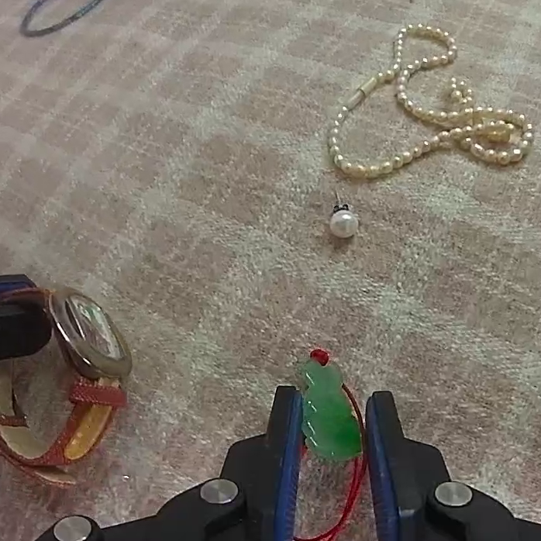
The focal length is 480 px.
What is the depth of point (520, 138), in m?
0.16
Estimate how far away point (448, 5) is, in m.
0.20
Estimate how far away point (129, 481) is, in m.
0.13
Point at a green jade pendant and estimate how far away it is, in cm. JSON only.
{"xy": [329, 425], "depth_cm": 12.8}
